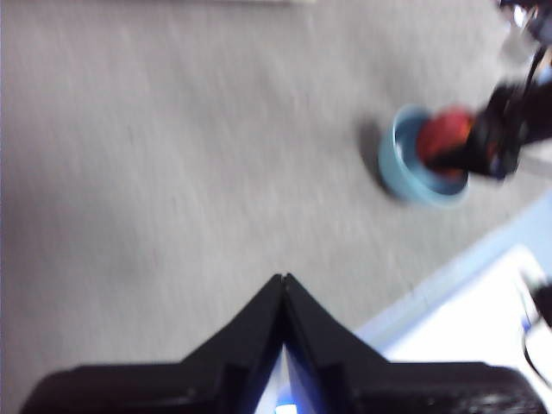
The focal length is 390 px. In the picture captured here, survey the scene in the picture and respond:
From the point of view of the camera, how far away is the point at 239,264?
0.359 meters

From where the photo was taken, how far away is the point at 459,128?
16.81 inches

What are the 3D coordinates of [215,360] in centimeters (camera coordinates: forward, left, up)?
(8.0, 1.4, -3.1)

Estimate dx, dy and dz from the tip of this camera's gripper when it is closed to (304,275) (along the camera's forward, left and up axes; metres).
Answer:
(0.264, -0.021, -0.038)

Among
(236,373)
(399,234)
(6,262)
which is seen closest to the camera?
(236,373)

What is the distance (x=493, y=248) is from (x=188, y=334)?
1.414 ft

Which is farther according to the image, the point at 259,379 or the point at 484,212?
the point at 484,212

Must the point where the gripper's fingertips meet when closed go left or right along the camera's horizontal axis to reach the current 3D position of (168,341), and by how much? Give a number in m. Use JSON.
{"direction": "left", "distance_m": 0.090}

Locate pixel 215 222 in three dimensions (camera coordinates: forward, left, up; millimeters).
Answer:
(363, 62, -14)

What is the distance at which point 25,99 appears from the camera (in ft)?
1.064

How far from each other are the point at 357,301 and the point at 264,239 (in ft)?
0.388

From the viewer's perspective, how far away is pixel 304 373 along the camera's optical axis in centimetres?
8.7

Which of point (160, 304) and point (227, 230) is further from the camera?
point (227, 230)

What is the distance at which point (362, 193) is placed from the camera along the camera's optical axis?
46.5 cm

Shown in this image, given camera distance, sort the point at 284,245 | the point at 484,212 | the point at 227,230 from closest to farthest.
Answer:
the point at 227,230, the point at 284,245, the point at 484,212

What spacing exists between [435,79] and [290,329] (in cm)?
62.5

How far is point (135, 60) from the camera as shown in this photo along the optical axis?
1.266 ft

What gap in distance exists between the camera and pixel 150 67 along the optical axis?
39.1 centimetres

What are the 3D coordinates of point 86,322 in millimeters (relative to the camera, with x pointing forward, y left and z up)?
(287, 143, -84)

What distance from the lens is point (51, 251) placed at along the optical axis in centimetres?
29.3

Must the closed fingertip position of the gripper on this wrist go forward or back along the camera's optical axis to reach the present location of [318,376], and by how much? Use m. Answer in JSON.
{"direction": "back", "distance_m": 0.052}

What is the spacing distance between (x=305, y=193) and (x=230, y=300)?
0.476 ft

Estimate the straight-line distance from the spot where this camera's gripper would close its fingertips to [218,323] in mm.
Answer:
226

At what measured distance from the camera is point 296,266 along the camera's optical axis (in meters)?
0.386

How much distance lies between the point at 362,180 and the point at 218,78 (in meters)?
0.203

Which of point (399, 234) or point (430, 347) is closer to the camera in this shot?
point (430, 347)

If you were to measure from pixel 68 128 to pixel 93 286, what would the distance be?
13.7cm
